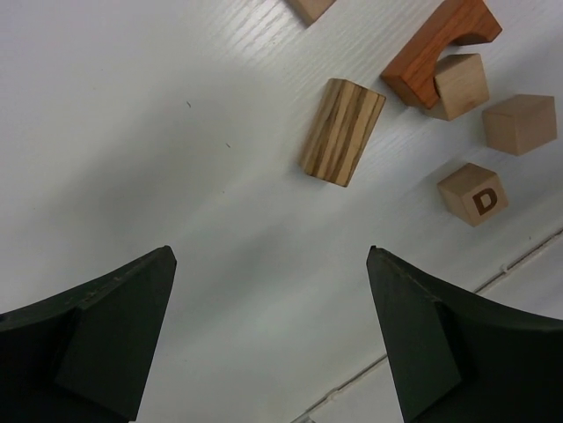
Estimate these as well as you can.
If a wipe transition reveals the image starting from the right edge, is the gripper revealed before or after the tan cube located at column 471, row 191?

after

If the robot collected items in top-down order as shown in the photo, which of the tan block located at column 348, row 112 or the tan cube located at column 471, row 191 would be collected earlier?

the tan block

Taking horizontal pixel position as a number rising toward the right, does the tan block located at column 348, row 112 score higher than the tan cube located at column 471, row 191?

no

